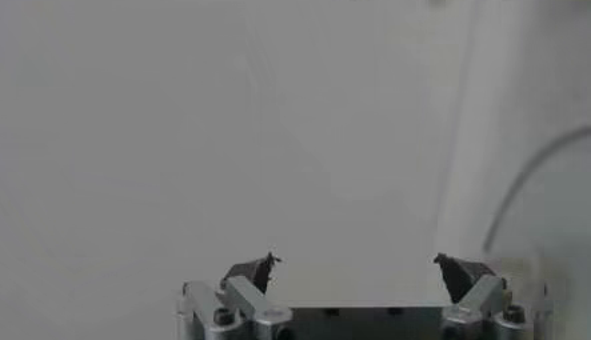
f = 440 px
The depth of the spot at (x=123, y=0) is 55.9cm.
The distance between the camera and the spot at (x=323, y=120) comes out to 58.2cm.
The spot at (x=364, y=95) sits 58.0cm from the camera.
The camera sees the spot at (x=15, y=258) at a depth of 58.4cm.
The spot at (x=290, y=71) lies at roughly 57.3cm from the camera.
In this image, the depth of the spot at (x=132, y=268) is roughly 59.1cm.
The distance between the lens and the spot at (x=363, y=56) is 57.4cm.
